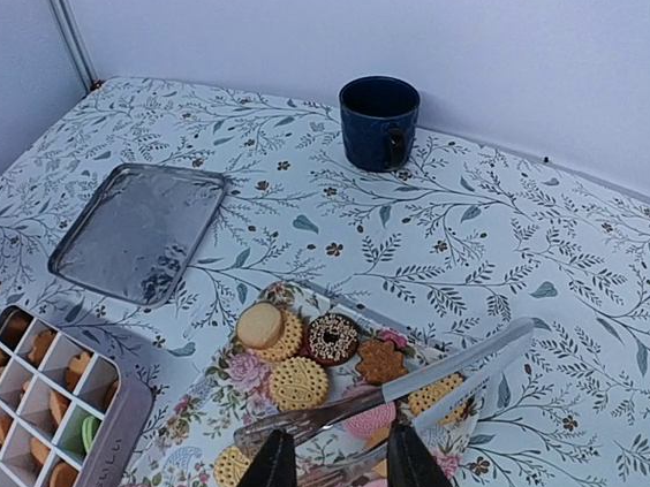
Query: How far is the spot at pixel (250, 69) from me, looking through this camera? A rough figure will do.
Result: 57cm.
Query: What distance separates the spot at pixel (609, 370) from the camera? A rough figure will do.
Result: 29cm.
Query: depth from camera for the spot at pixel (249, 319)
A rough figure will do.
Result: 33cm.
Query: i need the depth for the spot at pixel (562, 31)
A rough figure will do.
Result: 34cm.
